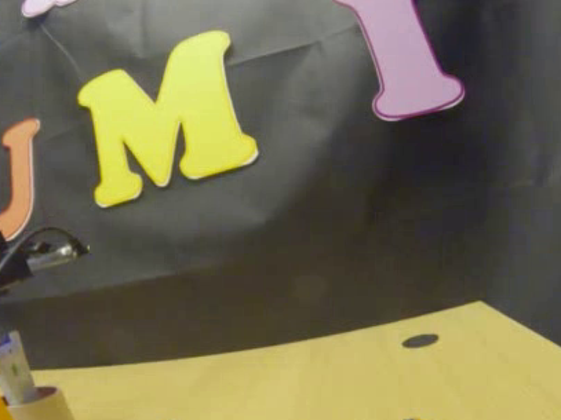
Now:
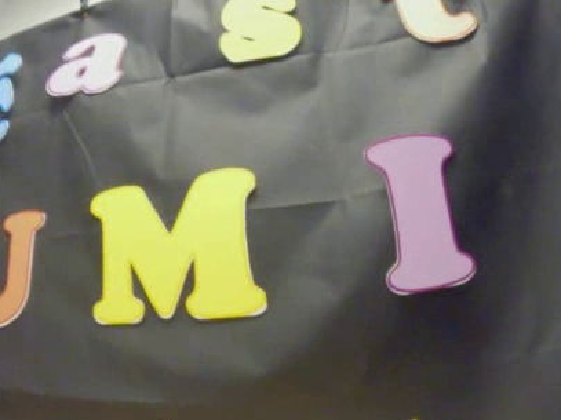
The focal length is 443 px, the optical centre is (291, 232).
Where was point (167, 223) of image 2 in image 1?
[152, 95]
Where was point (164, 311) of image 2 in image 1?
[161, 179]
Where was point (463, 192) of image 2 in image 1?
[439, 21]
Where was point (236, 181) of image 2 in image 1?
[211, 42]
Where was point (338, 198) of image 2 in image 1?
[313, 41]
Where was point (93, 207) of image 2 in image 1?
[80, 98]
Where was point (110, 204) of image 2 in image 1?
[97, 92]
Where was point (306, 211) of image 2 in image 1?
[284, 57]
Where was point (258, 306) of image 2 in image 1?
[250, 154]
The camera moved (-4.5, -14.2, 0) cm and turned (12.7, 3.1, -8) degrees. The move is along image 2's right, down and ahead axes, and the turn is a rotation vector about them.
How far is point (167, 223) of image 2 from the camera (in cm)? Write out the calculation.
Match in image 1: (152, 95)
Lens distortion: too large to triangulate
Estimated depth ≈ 87.7 cm
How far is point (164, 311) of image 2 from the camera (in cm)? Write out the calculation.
Match in image 1: (161, 179)
Lens distortion: too large to triangulate
Estimated depth ≈ 81.9 cm
